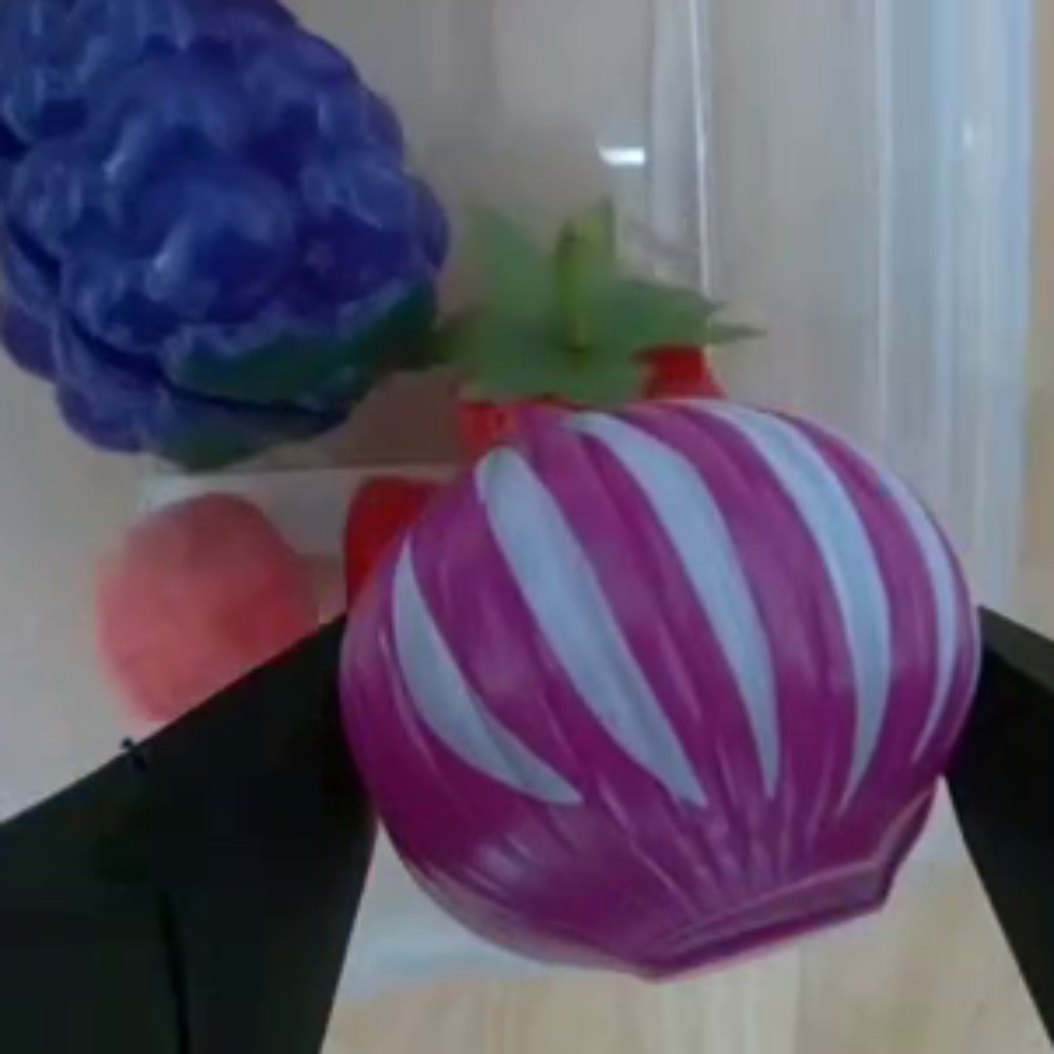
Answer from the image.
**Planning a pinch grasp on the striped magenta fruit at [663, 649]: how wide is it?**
Approximately 4.6cm.

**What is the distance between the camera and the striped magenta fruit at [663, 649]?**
It's roughly 7.4cm from the lens.

